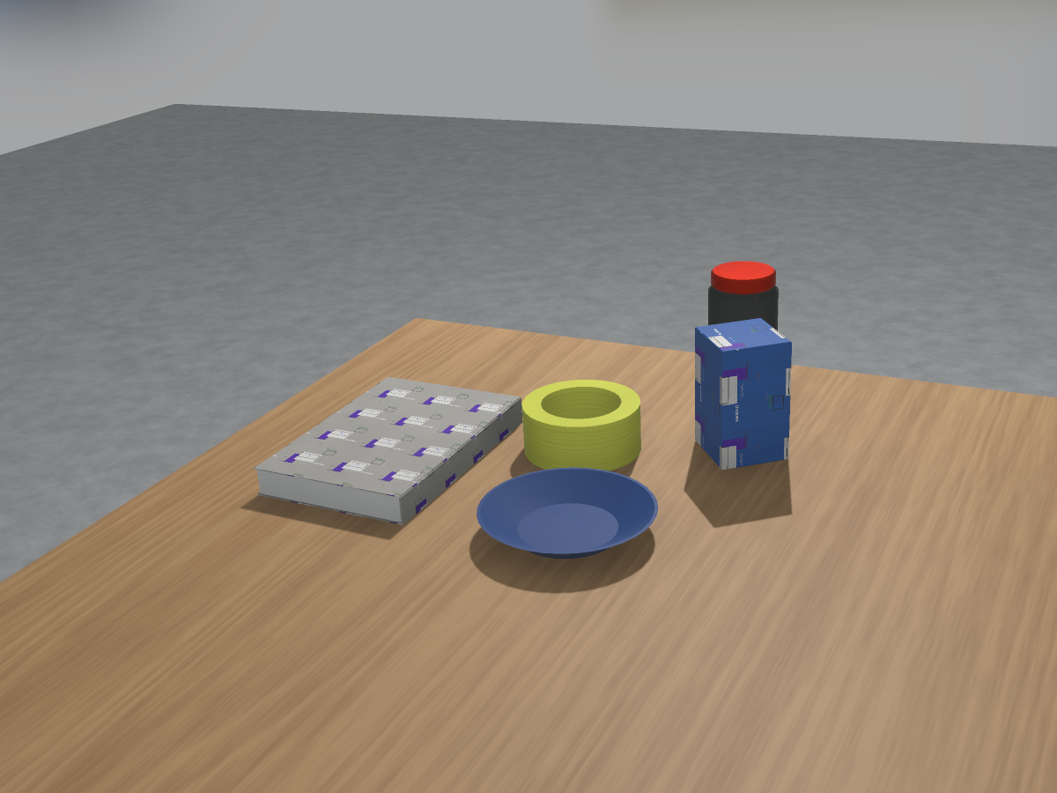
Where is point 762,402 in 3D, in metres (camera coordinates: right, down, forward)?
(0.211, 0.005, 1.186)

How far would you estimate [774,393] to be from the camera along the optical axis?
1.186m

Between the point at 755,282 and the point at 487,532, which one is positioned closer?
the point at 487,532

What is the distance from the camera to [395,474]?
1.168 metres

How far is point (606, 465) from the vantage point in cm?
121.1

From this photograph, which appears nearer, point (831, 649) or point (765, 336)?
point (831, 649)

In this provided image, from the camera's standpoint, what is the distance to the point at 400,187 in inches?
205.24

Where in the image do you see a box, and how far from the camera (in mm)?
[742, 393], 1178 mm

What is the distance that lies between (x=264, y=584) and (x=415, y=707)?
21.8 centimetres

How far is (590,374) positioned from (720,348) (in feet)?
0.940

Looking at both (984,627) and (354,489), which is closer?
(984,627)

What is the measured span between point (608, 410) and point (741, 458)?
0.144m

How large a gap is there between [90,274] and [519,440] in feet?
11.176

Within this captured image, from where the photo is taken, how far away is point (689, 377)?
1408 mm

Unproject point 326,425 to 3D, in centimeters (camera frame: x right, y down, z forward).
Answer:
(-19.5, 2.8, 127.4)

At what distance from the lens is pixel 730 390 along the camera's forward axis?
1174mm

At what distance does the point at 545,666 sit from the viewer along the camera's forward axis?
3.069ft

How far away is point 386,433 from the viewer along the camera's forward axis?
4.095 ft

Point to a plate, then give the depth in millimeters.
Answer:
(567, 511), 1138 millimeters
